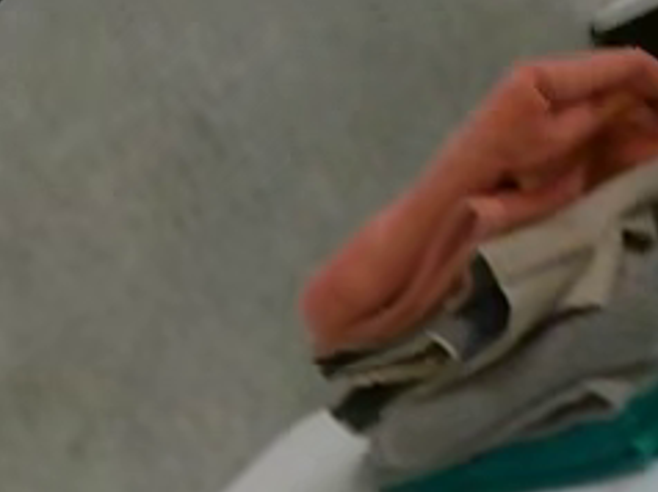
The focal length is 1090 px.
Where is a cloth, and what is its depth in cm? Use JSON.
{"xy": [593, 360], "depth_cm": 54.6}
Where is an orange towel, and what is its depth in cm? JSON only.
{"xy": [562, 125], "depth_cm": 54.9}
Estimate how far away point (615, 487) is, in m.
0.57
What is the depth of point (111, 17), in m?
0.93
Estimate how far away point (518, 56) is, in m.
1.49
